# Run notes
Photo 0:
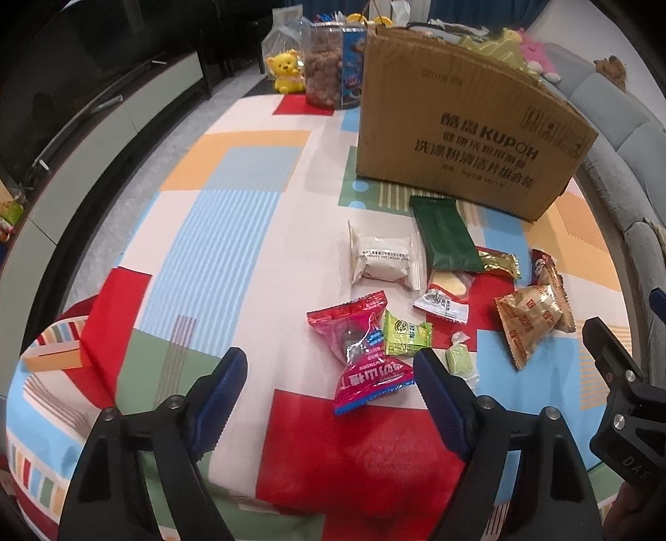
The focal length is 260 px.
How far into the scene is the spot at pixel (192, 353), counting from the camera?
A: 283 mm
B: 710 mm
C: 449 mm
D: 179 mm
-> D
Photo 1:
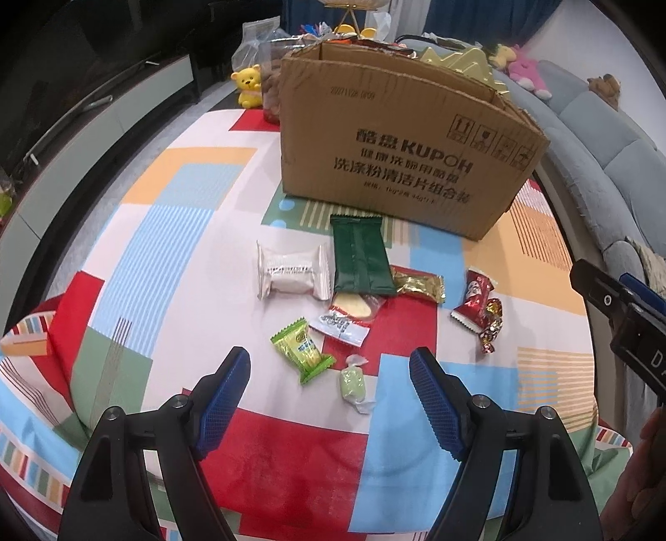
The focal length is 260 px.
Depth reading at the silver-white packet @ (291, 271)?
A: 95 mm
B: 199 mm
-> B
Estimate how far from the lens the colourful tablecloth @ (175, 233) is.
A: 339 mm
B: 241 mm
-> B
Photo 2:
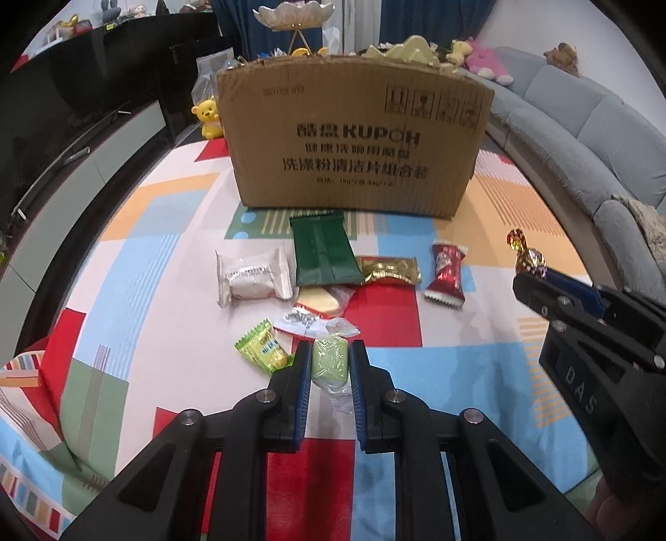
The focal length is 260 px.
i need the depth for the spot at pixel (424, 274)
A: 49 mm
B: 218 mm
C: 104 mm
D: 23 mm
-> B
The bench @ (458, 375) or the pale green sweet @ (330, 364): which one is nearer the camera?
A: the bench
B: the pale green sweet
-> B
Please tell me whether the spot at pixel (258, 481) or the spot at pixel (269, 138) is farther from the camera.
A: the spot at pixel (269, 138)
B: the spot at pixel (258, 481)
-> A
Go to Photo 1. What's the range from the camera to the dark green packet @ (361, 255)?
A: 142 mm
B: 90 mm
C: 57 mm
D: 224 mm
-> D
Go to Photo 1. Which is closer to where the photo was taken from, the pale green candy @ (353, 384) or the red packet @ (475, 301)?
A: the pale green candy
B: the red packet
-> A
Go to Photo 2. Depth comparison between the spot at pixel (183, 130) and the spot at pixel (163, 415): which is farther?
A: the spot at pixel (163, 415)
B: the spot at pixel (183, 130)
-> B
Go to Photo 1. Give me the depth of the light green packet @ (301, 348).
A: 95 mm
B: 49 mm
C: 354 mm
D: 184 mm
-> D
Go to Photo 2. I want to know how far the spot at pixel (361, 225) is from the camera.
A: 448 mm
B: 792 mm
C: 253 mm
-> C
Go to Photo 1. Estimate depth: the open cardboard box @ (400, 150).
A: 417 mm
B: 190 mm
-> B
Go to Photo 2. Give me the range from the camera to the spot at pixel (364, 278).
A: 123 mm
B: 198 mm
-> B
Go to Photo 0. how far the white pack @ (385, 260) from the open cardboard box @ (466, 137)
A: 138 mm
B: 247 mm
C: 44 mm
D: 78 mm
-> A
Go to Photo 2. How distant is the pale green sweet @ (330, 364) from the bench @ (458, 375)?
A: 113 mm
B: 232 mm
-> A
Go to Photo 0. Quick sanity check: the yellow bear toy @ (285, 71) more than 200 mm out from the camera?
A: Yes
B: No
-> A
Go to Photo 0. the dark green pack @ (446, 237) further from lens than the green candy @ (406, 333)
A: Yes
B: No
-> A
